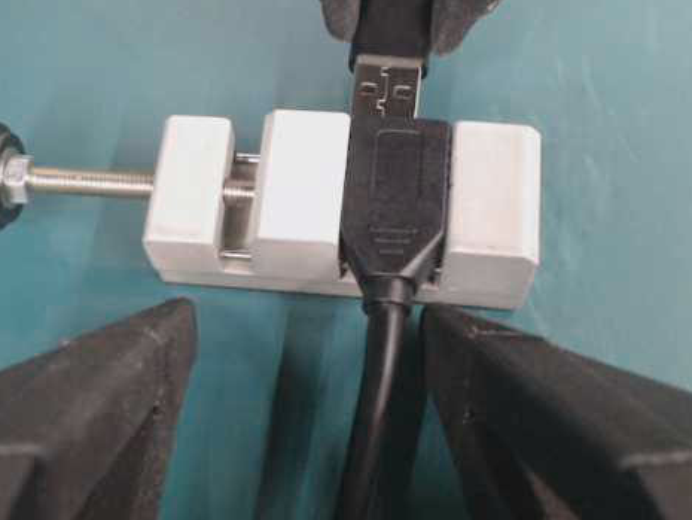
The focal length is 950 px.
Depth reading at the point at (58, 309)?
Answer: Around 17.8 centimetres.
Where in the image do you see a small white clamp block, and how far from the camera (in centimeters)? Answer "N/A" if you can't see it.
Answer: (311, 200), 16.0 centimetres
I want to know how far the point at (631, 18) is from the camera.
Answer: Around 20.6 centimetres.
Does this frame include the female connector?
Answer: Yes.
